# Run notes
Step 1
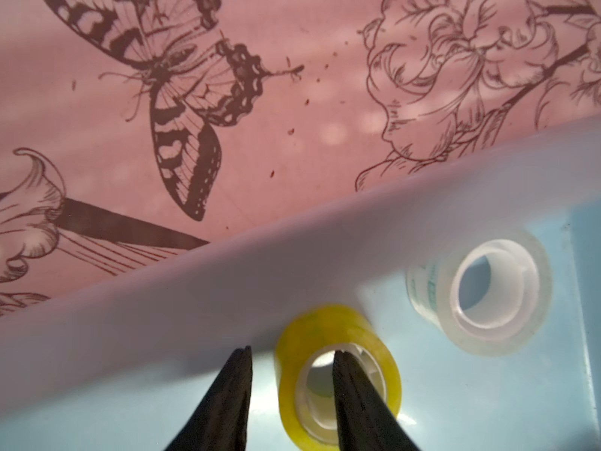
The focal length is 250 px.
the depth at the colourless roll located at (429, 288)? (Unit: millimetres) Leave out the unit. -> 94
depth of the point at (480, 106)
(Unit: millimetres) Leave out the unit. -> 102
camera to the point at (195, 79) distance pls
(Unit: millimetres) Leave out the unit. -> 88
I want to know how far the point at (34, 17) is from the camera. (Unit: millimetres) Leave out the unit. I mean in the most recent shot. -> 80
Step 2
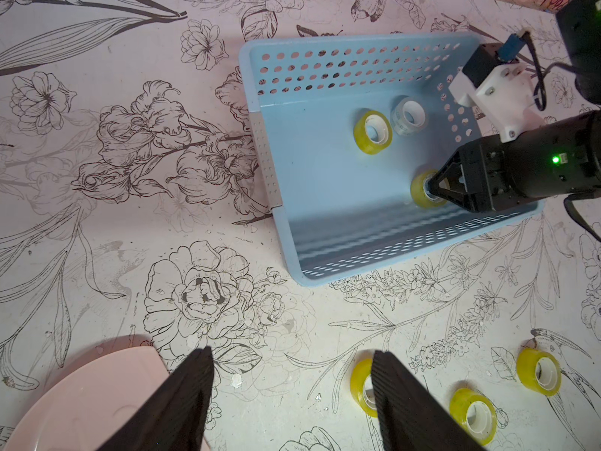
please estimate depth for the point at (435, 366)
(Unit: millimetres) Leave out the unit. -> 307
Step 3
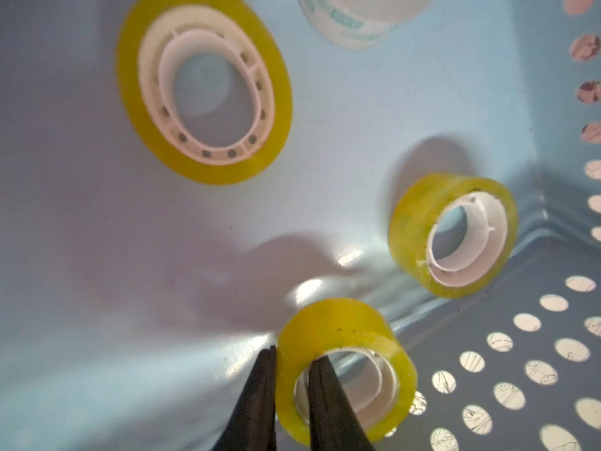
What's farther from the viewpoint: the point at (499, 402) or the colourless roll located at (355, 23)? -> point at (499, 402)
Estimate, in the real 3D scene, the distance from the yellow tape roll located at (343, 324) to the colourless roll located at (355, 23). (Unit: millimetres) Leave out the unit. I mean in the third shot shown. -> 86
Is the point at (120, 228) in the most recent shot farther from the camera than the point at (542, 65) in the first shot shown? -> no
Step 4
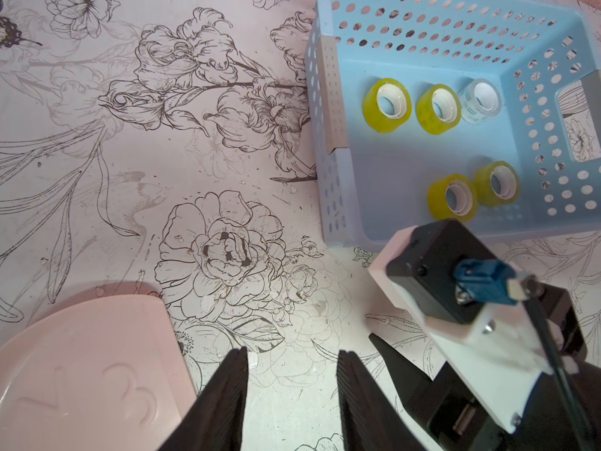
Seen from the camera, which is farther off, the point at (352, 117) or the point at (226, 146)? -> point at (352, 117)
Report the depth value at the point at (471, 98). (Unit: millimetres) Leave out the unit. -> 292
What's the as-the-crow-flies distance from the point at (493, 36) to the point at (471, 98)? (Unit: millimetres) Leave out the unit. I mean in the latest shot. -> 56
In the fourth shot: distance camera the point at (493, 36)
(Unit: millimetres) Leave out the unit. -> 271
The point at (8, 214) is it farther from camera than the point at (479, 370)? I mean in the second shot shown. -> no
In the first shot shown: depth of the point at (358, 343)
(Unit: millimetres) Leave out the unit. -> 89
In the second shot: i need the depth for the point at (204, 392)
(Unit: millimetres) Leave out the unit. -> 89
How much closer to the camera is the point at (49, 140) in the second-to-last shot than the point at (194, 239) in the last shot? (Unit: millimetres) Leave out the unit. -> 139
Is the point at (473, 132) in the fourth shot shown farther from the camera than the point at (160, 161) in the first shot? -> yes
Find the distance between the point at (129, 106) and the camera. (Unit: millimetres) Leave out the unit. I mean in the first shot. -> 87
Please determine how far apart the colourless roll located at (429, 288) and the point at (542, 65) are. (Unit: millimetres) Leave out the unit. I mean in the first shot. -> 97
